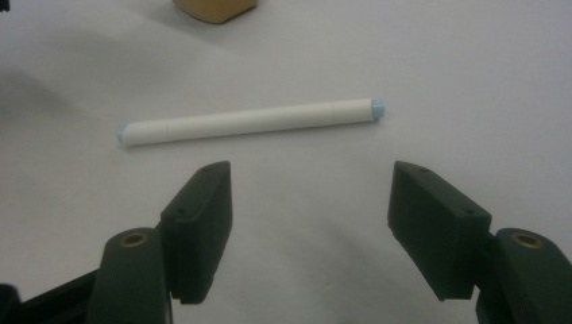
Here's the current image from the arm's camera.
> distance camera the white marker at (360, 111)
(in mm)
165mm.
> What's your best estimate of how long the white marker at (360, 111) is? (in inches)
My estimate is 6.0in.
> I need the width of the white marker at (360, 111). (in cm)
My estimate is 1.2cm.
